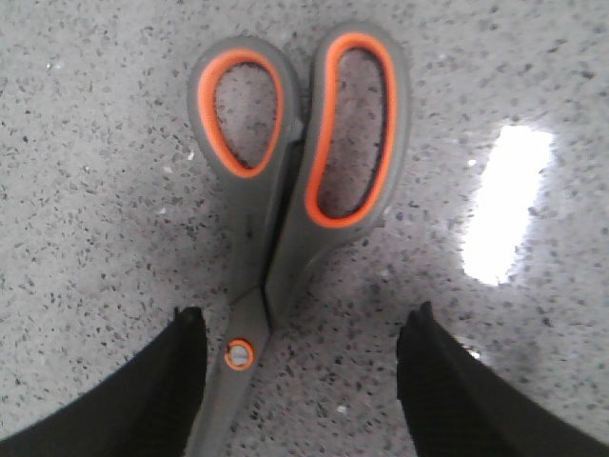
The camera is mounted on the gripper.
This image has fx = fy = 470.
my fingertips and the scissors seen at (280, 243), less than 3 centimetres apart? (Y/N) N
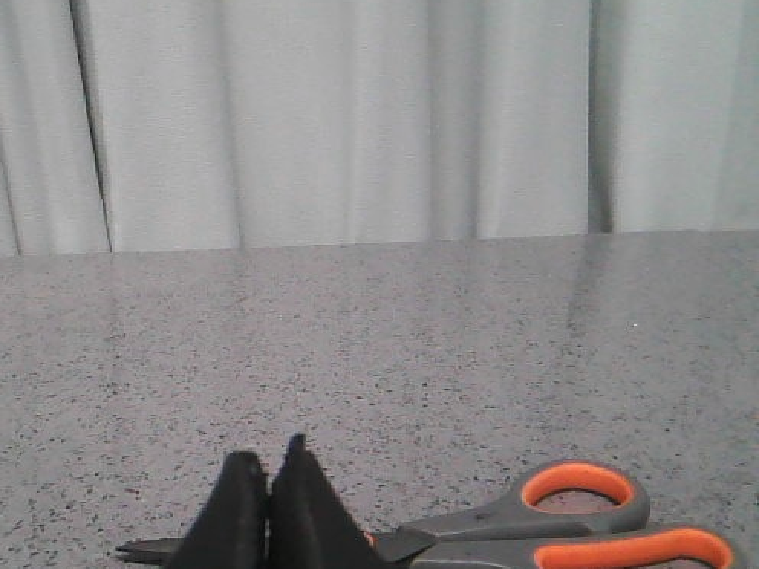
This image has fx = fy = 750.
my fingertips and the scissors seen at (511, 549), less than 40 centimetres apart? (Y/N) Y
